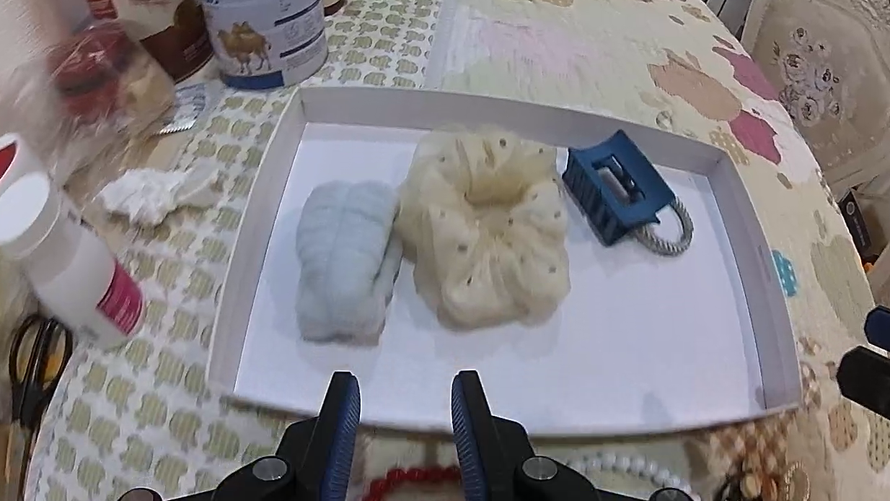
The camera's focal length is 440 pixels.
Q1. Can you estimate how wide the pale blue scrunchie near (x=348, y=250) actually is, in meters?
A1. about 0.052 m

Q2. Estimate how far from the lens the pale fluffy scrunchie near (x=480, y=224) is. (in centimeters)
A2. about 22.7 cm

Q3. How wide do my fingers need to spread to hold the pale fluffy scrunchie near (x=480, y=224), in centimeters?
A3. about 9.2 cm

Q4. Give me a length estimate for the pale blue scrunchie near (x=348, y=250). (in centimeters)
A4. about 8.0 cm

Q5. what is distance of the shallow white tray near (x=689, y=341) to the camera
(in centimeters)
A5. about 23.2 cm

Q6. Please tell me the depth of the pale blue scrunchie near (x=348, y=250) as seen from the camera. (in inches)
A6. about 8.2 in

